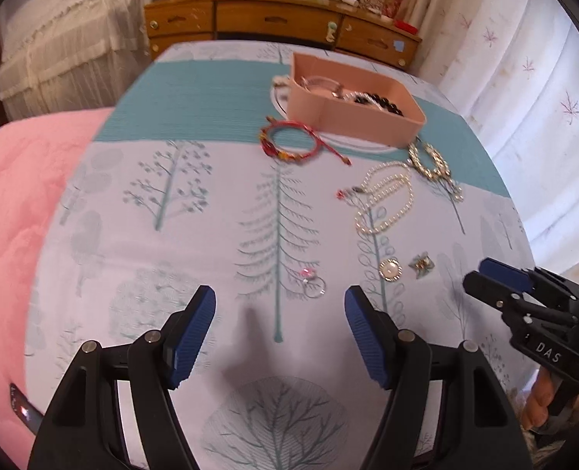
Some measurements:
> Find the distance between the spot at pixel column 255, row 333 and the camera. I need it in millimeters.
In this image, the depth of the spot at pixel column 255, row 333 is roughly 151 millimeters.
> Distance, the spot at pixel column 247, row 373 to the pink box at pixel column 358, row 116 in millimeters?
A string stretched from the spot at pixel column 247, row 373 to the pink box at pixel column 358, row 116 would measure 261 millimeters.
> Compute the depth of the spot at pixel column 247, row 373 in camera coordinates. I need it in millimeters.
Seen from the camera, the spot at pixel column 247, row 373 lies at a depth of 138 millimeters.
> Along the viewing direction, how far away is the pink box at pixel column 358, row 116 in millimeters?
Along the camera's viewing axis, the pink box at pixel column 358, row 116 is 229 millimeters out.
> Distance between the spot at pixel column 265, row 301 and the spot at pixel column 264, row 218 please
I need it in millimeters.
The Euclidean distance from the spot at pixel column 265, row 301 to the spot at pixel column 264, row 218 measures 67 millimeters.
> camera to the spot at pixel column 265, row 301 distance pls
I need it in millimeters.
Relative to the camera, the spot at pixel column 265, row 301 sits at a depth of 162 millimeters.
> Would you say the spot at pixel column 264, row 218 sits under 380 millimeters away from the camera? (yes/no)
Yes.
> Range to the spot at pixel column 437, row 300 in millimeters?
The photo places the spot at pixel column 437, row 300 at a depth of 181 millimeters.
